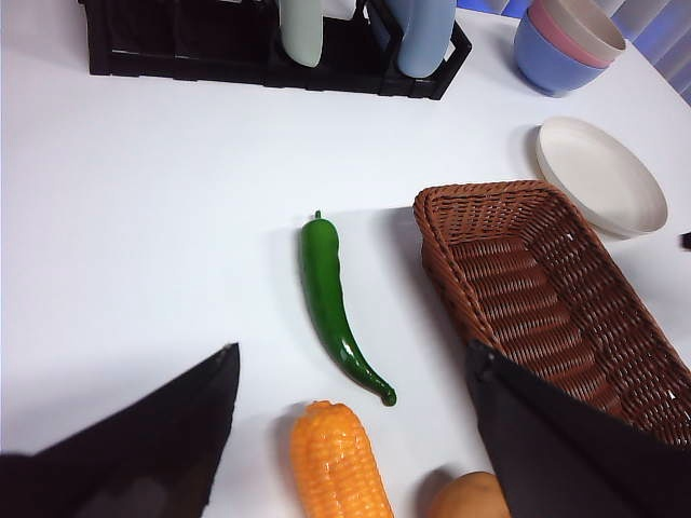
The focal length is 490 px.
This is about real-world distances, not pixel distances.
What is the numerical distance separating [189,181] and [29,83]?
0.517ft

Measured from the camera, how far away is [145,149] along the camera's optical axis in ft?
1.387

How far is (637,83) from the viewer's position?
3.087 feet

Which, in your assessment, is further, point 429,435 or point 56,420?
point 429,435

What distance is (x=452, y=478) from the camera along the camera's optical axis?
0.359 metres

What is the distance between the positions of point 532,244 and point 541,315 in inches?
3.31

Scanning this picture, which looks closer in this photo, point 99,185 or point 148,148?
point 99,185

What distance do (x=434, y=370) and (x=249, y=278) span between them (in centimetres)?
16.8

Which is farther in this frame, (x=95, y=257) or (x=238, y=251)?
(x=238, y=251)

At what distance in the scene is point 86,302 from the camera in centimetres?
33.3

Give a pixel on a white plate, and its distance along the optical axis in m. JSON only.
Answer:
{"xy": [599, 176], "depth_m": 0.676}

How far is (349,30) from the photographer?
0.614m

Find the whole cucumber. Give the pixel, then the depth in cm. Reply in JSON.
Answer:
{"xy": [333, 308], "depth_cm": 37.9}

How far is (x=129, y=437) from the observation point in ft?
0.272

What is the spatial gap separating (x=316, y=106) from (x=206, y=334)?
0.300 metres

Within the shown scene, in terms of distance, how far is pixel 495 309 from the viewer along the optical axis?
44.6 centimetres

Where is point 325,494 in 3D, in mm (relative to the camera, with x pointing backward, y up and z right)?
(-281, -134, -16)

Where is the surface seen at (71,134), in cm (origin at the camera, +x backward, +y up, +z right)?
(-40.4, 10.3, -23.1)

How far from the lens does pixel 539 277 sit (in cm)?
49.3
